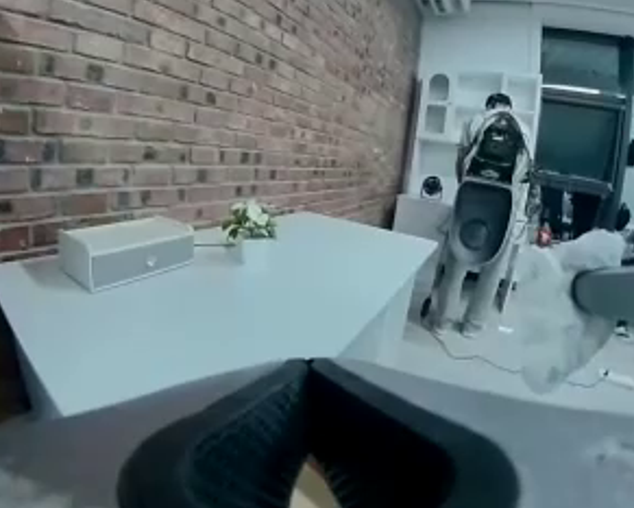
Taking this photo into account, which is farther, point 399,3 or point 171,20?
point 399,3

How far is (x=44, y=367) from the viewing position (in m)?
0.321

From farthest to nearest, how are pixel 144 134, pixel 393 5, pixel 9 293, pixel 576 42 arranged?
1. pixel 576 42
2. pixel 393 5
3. pixel 144 134
4. pixel 9 293

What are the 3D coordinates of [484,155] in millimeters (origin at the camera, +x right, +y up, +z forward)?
(855, 473, 1513)

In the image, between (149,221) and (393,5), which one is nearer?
(149,221)

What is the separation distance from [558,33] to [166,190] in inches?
141.53

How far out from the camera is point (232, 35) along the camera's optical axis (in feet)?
2.759

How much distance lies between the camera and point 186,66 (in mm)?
744

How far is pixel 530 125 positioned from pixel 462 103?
1.929 feet

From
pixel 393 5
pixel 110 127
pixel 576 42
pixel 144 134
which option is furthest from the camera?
pixel 576 42

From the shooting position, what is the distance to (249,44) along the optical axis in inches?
35.86

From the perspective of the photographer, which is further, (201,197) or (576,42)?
(576,42)

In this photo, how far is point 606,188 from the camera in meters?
2.407

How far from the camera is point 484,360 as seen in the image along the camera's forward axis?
1708 mm

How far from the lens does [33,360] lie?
0.323 meters

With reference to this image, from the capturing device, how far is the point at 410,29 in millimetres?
2364

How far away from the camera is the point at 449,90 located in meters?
2.457

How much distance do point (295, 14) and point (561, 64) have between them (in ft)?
9.283

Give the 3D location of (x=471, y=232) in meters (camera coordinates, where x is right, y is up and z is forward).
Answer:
(0.776, 0.094, 1.573)

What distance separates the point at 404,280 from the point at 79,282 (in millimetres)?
709

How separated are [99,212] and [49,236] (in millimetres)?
128

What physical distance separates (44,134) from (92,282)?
32.8 centimetres

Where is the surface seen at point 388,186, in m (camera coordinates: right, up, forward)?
(0.609, 0.556, 2.682)
